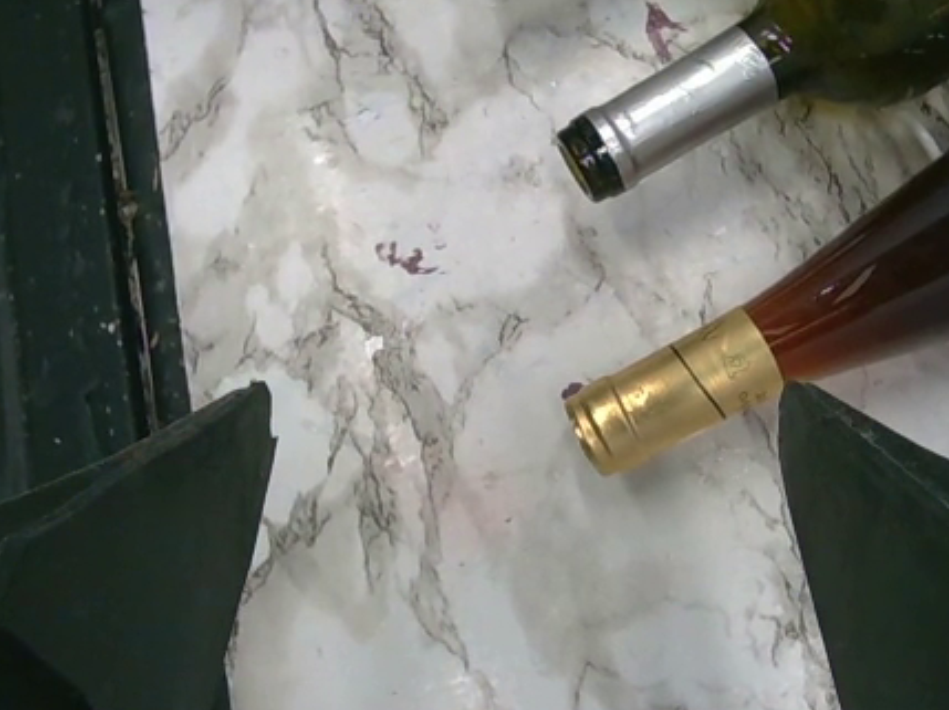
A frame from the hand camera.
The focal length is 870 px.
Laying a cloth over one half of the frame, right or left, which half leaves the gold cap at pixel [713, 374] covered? Right.
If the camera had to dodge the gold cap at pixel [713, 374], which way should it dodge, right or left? Left.
